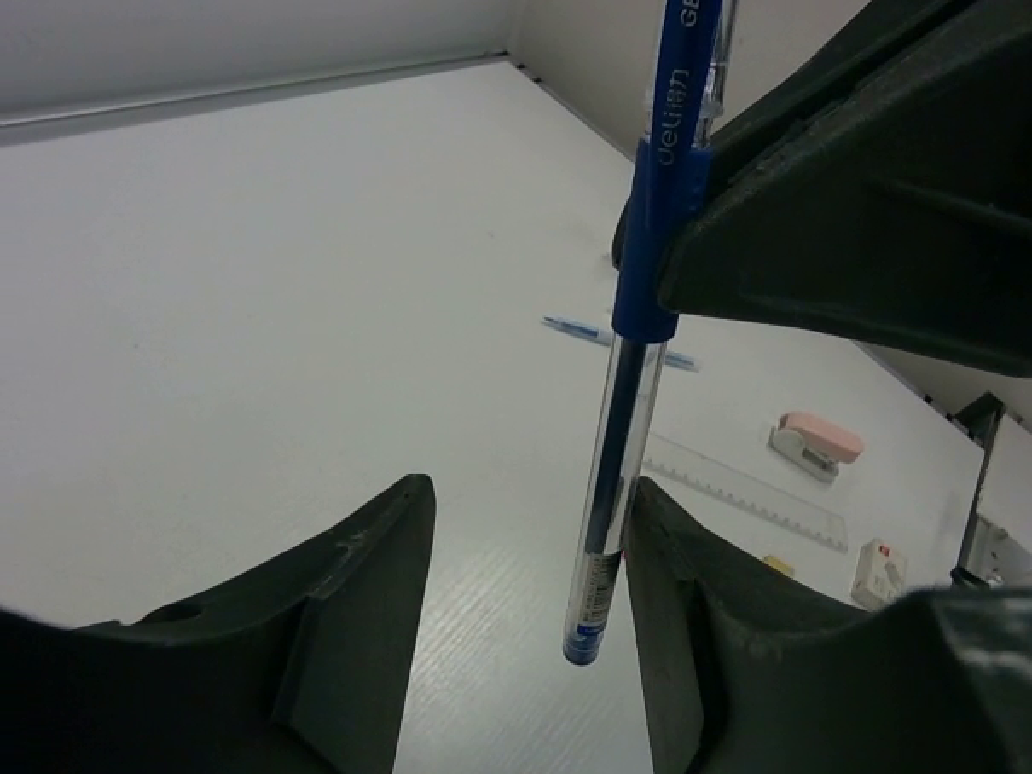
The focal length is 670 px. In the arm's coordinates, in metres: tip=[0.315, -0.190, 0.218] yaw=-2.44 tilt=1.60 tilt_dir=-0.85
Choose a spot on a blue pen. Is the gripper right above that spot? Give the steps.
Blue pen: at (695, 36)
Where the gripper would land: (524, 489)
Offset right in the picture: about -0.012 m (as if seen from straight overhead; perspective puts the point's pixel right of the landing spot)
Offset up in the picture: about 0.002 m
Picture right, in the arm's axes = (cos(yaw), sin(yaw)) = (cos(-2.44), sin(-2.44)) = (-0.764, -0.645)
Picture up, in the arm's axes = (-sin(yaw), cos(yaw)) = (0.645, -0.764)
Move = offset right * picture right + offset up * picture up = -0.012 * (-0.764, -0.645) + 0.002 * (0.645, -0.764) = (0.010, 0.006) m
Target = tip + move = (0.315, -0.190) + (0.010, 0.006) = (0.325, -0.184) m
Distance to move = sqrt(0.010^2 + 0.006^2) = 0.012 m
Lined up (within 0.02 m)? 0.012 < 0.02, so yes
